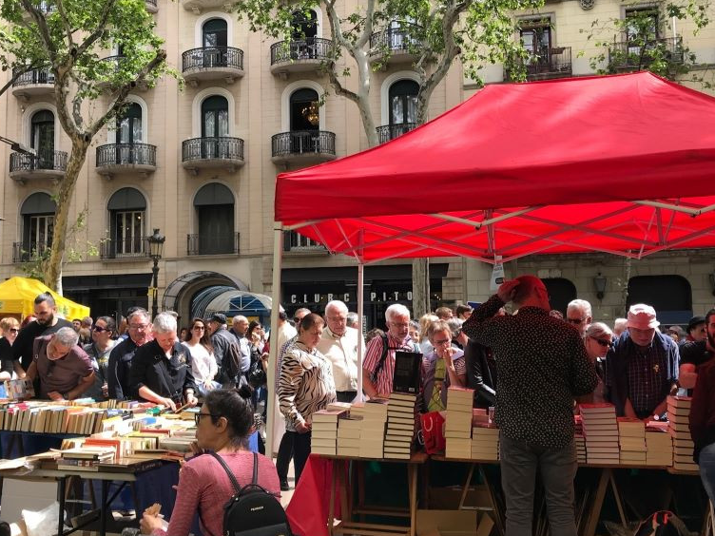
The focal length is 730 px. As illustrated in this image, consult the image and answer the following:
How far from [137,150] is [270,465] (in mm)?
23385

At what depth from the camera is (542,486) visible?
4892 millimetres

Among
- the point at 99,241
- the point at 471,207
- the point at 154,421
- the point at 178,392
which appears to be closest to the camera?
the point at 471,207

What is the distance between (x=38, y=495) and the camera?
5.50m

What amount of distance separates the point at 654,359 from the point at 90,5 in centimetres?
1422

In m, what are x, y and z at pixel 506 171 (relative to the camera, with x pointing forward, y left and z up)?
(4.12, -0.83, 0.54)

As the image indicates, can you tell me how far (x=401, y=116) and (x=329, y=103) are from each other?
2.51 meters

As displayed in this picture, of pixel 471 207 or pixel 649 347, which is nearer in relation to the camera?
pixel 471 207

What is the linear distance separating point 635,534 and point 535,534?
2.79 ft

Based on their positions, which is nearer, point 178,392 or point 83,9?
point 178,392

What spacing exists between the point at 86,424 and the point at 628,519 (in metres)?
3.99

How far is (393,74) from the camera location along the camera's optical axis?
24.4m

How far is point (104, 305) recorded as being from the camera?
25.8 m

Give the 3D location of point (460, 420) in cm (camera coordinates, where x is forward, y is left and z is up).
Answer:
(471, -66, -98)

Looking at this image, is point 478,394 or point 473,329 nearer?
point 473,329

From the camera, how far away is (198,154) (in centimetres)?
2477

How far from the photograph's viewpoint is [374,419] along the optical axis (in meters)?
4.78

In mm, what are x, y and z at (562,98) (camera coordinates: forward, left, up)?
(5068, -1400, 1160)

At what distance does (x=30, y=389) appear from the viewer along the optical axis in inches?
267

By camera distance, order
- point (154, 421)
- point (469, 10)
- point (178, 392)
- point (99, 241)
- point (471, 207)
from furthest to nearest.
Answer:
point (99, 241) > point (469, 10) > point (178, 392) > point (154, 421) > point (471, 207)

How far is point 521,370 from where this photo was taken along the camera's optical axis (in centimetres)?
419

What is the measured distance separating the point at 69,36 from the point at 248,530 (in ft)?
44.4

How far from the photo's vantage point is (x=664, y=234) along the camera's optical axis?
6234mm
